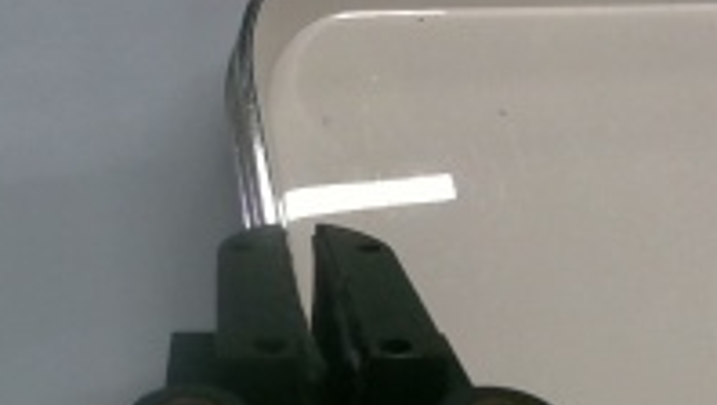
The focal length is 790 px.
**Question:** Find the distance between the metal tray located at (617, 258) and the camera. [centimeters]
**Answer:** 17.1 cm

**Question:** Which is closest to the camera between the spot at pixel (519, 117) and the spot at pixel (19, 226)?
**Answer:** The spot at pixel (19, 226)

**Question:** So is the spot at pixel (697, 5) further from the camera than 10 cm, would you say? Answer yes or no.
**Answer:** Yes

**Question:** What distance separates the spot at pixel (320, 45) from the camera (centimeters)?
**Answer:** 15.7 cm

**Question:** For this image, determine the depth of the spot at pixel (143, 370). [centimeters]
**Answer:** 13.5 cm

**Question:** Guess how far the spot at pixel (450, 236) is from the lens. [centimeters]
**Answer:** 15.5 cm

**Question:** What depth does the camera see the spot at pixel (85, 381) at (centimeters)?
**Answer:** 13.1 cm

